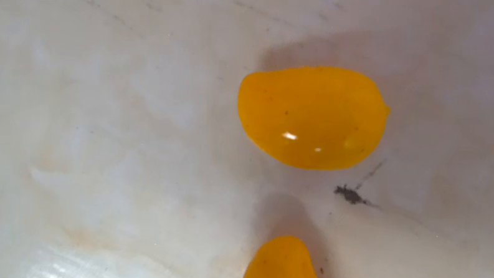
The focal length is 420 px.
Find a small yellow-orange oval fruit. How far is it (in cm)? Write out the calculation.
Position in the image: (314, 111)
Opposite edges: (240, 118), (386, 118)
Size in the image = 386 − 240 = 146 px
True size ≈ 3.8 cm
Depth = focal length × true size ÷ size in the image = 420 × 3.8 ÷ 146 = 10.9 cm
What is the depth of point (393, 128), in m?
0.125
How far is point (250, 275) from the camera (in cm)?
12.0
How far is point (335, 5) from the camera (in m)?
0.121
